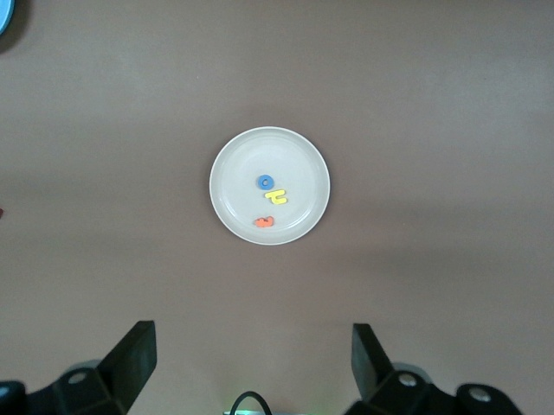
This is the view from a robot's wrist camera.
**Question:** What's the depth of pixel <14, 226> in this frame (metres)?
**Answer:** 0.602 metres.

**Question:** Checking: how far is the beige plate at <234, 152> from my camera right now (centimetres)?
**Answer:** 55.5 centimetres.

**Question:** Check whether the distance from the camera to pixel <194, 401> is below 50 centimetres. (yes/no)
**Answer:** No.

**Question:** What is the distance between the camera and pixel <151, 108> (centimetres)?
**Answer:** 55.0 centimetres.

